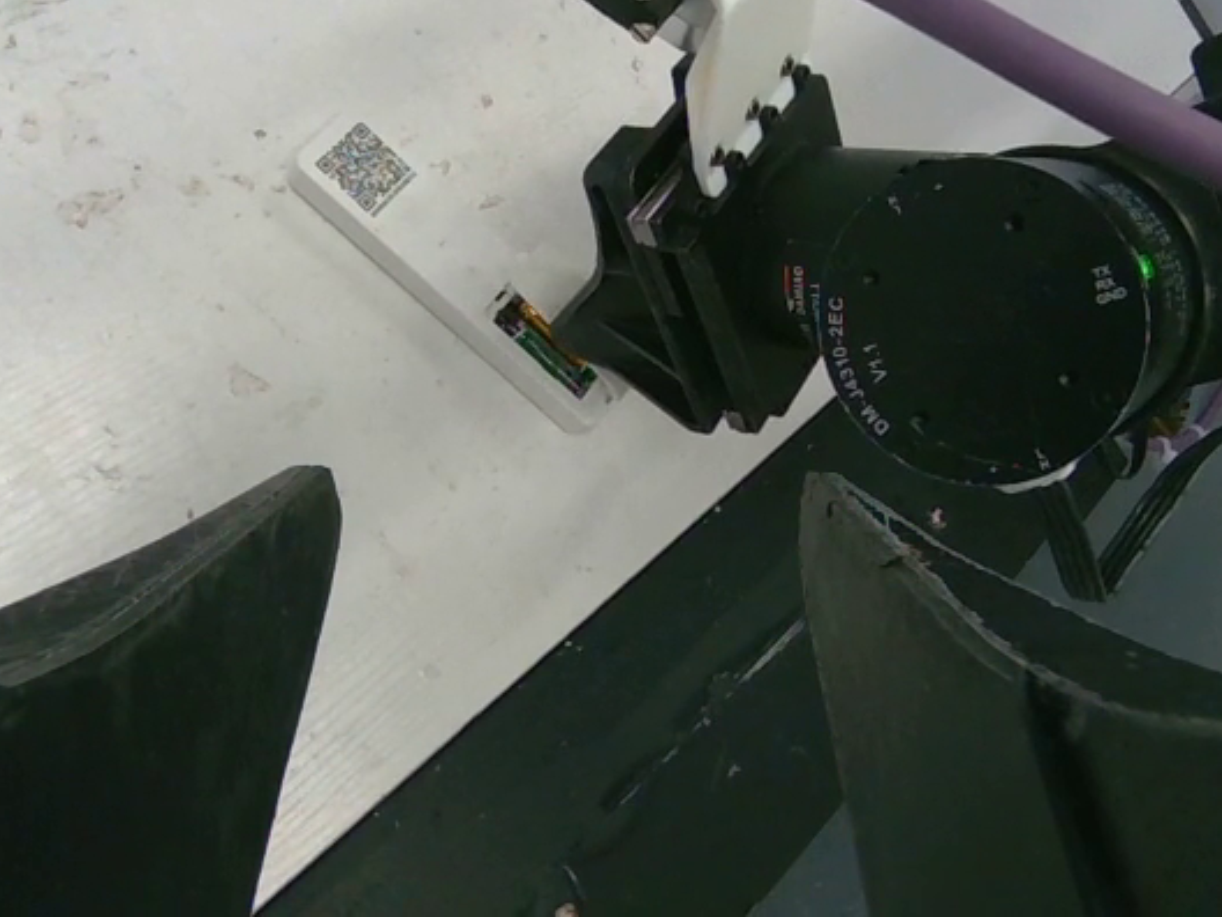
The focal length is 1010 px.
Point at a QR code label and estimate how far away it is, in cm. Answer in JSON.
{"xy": [364, 165], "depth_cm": 36.7}
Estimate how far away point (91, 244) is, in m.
0.342
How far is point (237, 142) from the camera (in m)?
0.371
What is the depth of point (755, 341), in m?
0.277
